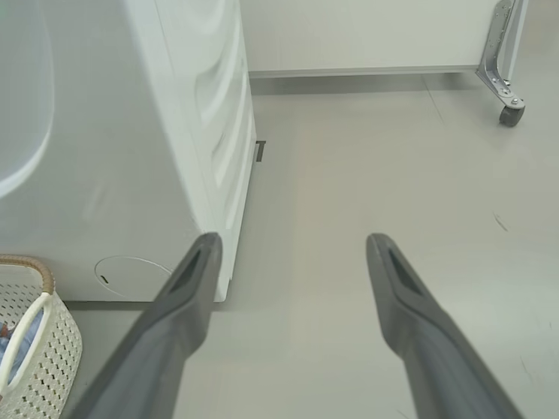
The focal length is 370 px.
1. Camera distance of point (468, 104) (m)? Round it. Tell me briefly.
The z-distance from the camera to point (468, 104) is 0.91 meters.
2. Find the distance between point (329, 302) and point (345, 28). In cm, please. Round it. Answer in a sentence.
The real-world distance between point (329, 302) and point (345, 28) is approximately 65 centimeters.
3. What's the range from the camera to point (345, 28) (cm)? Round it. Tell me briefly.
Point (345, 28) appears at a camera distance of 86 centimeters.
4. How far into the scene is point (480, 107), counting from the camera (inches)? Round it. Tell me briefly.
Point (480, 107) lies at roughly 36 inches from the camera.
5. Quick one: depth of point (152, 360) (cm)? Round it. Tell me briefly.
Point (152, 360) lies at roughly 7 centimeters from the camera.
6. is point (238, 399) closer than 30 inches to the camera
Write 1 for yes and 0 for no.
1
